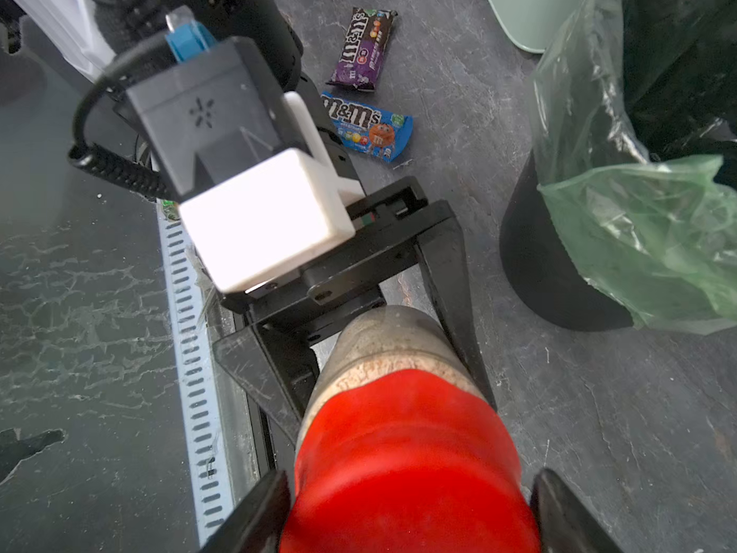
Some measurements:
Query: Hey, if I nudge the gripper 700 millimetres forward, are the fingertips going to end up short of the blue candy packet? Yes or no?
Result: no
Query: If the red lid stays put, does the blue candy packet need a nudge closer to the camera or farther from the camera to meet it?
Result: closer
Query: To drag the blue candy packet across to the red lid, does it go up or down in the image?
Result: down
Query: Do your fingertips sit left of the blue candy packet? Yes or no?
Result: no
